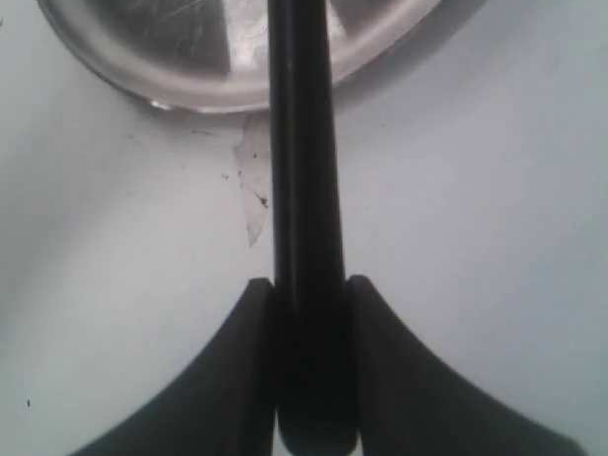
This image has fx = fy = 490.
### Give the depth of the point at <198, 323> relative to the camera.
0.245 m

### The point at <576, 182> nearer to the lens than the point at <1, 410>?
yep

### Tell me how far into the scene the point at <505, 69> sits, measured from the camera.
0.218 m

